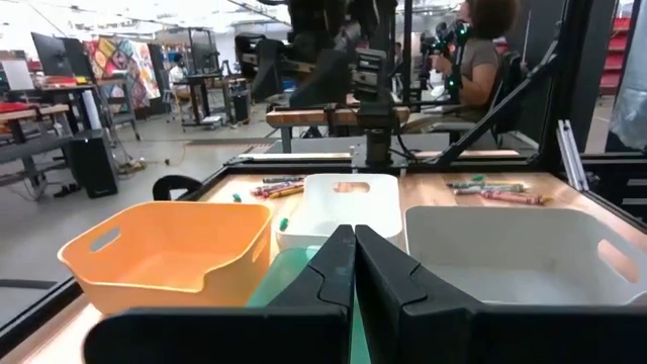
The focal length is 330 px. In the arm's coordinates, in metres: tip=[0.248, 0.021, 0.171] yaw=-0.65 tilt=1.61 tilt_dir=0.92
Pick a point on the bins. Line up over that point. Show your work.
Bins: pixel (348, 214)
Going straight down, the gripper lands: below the picture
Gap right in the picture ~ 0.014 m
Gap up in the picture ~ 0.381 m
Picture right, in the arm's axes = (cos(yaw), sin(yaw)) = (cos(-0.65), sin(-0.65)) = (0.796, -0.605)
Picture up, in the arm's axes = (-sin(yaw), cos(yaw)) = (0.605, 0.796)
Move = gap right * picture right + gap up * picture up = 0.014 * (0.796, -0.605) + 0.381 * (0.605, 0.796) = (0.242, 0.295) m
Goal = tip + move = (0.248, 0.021) + (0.242, 0.295) = (0.490, 0.316) m
Distance to move = sqrt(0.242**2 + 0.295**2) = 0.382 m
Lined up to begin with (within 0.02 m)? 0.382 >= 0.02, so no
